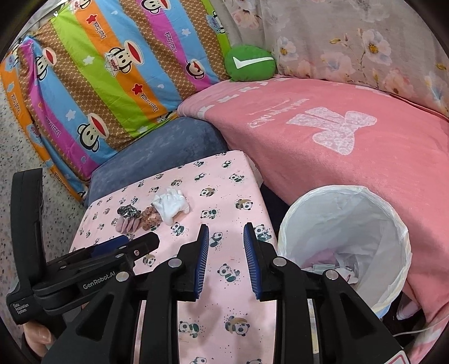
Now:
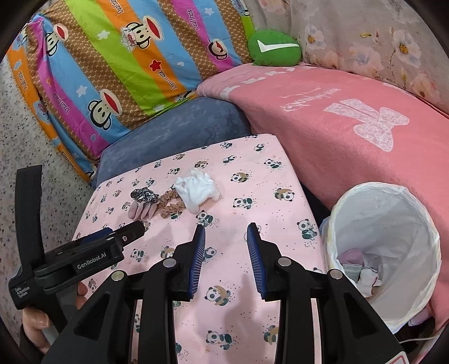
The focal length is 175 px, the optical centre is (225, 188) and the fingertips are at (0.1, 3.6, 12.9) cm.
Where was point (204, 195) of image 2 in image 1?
[175, 209]
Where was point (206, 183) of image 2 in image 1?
[178, 199]
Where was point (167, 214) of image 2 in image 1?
[148, 226]
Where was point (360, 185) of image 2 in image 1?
[315, 190]
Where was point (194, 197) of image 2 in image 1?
[167, 211]
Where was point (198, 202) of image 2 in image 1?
[171, 215]
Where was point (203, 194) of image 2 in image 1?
[174, 208]
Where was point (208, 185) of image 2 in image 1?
[180, 200]
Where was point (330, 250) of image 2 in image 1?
[279, 250]
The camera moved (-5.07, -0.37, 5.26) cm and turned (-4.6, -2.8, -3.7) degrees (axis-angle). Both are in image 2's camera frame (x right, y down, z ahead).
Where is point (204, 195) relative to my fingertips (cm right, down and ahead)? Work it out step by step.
Match in image 1: (175, 209)
Lens distortion: too large to triangulate
Depth by eye ≈ 30.2 cm
Right of the camera = (x − centre x) × depth ÷ focal length = (204 − 225) × 30.2 ÷ 175 = -3.6 cm
Down from the camera = (y − centre y) × depth ÷ focal length = (195 − 188) × 30.2 ÷ 175 = 1.2 cm
From the fingertips = (right, down, depth) − fingertips = (-3.6, 1.2, 30.2) − (0.1, 3.6, 12.9) = (-3.7, -2.4, 17.3) cm
Between the fingers? no
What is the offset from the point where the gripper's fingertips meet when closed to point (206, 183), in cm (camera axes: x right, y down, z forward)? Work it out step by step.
Match in image 1: (178, 199)
Lens distortion: too large to triangulate
Depth by eye ≈ 32.4 cm
Right of the camera = (x − centre x) × depth ÷ focal length = (206 − 225) × 32.4 ÷ 175 = -3.5 cm
Down from the camera = (y − centre y) × depth ÷ focal length = (183 − 188) × 32.4 ÷ 175 = -0.9 cm
From the fingertips = (right, down, depth) − fingertips = (-3.5, -0.9, 32.4) − (0.1, 3.6, 12.9) = (-3.6, -4.5, 19.5) cm
Between the fingers? no
